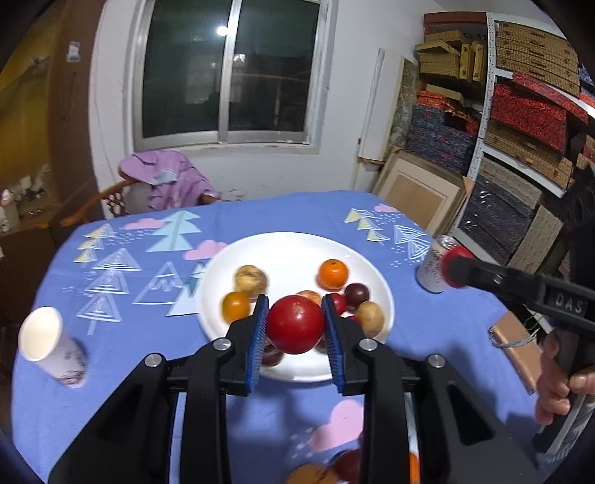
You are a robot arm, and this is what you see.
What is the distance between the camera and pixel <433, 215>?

1105 millimeters

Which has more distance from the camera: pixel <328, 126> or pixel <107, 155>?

pixel <328, 126>

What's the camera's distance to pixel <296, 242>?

391 millimeters

